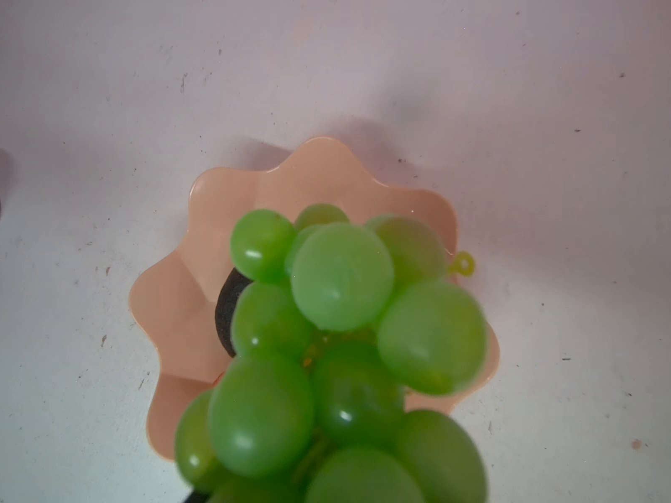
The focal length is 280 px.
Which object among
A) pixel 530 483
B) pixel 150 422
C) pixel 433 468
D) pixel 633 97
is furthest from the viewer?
pixel 633 97

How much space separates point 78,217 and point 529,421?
0.467m

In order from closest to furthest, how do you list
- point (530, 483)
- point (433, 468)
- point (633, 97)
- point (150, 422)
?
point (433, 468)
point (150, 422)
point (530, 483)
point (633, 97)

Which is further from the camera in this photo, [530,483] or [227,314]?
[530,483]

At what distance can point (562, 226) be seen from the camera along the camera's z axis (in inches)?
10.41

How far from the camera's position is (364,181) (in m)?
0.231

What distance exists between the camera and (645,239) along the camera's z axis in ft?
0.854

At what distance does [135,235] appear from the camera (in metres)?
0.279

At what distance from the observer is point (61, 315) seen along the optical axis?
271mm

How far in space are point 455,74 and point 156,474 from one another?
456 mm

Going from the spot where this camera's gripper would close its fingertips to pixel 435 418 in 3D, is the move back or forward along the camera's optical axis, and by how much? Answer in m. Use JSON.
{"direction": "back", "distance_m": 0.022}

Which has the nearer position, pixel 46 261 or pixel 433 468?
pixel 433 468

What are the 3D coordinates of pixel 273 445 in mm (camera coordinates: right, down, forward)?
(-13, 38, 59)

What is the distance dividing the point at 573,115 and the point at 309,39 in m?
0.270

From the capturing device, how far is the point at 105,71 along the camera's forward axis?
1.005 feet

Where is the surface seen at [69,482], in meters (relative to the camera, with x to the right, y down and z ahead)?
(-0.249, 0.203, 0.251)

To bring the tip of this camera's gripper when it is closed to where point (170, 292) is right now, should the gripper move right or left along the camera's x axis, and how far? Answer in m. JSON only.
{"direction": "left", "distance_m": 0.130}

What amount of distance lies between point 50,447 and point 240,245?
343 mm

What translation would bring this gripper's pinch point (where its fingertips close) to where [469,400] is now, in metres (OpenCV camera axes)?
(0.119, 0.069, 0.153)

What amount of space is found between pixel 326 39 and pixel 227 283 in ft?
0.859

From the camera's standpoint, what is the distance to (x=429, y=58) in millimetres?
291

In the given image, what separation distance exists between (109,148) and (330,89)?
246mm

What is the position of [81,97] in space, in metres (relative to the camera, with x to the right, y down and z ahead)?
(-0.290, -0.165, 0.303)

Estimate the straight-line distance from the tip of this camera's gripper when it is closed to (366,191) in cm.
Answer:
17.3

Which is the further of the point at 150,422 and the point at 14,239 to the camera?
the point at 14,239

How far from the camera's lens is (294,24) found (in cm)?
30.3

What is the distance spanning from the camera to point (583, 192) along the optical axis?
268mm
